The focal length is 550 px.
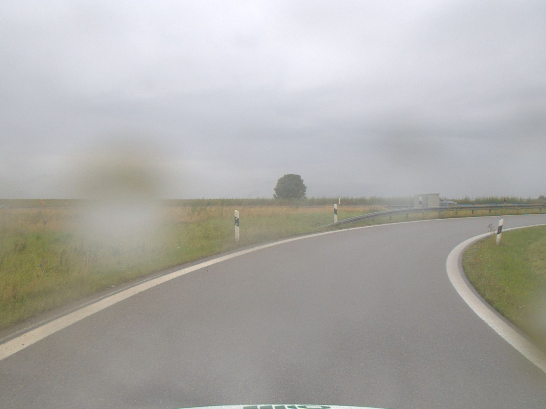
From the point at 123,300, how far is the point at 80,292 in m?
0.70

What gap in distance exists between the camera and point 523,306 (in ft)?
28.0

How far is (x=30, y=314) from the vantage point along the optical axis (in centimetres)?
673

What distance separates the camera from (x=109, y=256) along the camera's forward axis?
13.4 metres

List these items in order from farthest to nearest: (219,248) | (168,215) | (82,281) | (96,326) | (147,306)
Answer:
1. (168,215)
2. (219,248)
3. (82,281)
4. (147,306)
5. (96,326)

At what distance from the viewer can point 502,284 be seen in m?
10.2

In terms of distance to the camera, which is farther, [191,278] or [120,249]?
[120,249]

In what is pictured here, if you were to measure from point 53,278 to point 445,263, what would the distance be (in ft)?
29.4

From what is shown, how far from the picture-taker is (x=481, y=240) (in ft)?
62.0

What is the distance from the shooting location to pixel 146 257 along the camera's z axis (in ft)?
43.7

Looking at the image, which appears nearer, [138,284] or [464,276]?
[138,284]

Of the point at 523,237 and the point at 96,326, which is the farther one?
the point at 523,237

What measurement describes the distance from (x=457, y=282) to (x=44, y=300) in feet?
24.4

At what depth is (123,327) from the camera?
627 centimetres

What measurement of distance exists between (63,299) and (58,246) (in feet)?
26.1

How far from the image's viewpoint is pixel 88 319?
6.51 metres

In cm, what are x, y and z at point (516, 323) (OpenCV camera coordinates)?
(325, 152, 744)

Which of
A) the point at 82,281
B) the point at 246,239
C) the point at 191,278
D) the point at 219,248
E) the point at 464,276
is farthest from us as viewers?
the point at 246,239

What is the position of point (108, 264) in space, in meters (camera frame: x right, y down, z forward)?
(-3.38, 1.17, 11.24)

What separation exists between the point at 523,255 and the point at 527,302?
8.67m

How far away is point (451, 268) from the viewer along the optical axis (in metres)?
12.9

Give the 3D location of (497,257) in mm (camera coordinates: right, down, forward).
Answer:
(5722, 1296, 14255)

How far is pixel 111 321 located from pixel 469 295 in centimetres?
597
